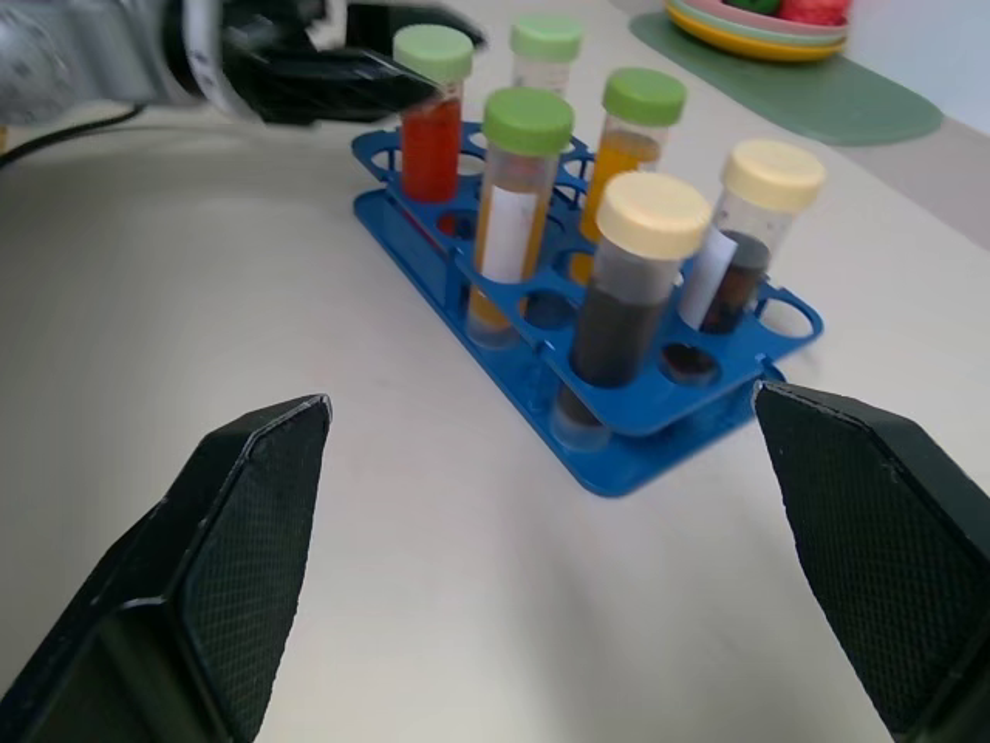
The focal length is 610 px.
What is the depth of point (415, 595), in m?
0.21
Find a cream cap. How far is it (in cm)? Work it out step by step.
Location: (655, 215)
Endpoints: (603, 199), (703, 232)
Size in the image = √((703 − 603)² + (232 − 199)²) = 105 px
Real size ≈ 3.2 cm
Depth = focal length × real size / size in the image = 610 × 3.2 / 105 = 18.6 cm
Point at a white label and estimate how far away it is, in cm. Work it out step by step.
Location: (713, 262)
Endpoints: (685, 320), (725, 235)
Size in the image = √((725 − 685)² + (320 − 235)²) = 94 px
Real size ≈ 4.0 cm
Depth = focal length × real size / size in the image = 610 × 4.0 / 94 = 26.0 cm
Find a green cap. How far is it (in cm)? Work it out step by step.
Location: (528, 119)
Endpoints: (485, 117), (573, 126)
Size in the image = √((573 − 485)² + (126 − 117)²) = 88 px
Real size ≈ 3.2 cm
Depth = focal length × real size / size in the image = 610 × 3.2 / 88 = 22.2 cm
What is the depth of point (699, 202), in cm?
19.1
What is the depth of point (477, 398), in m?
0.28
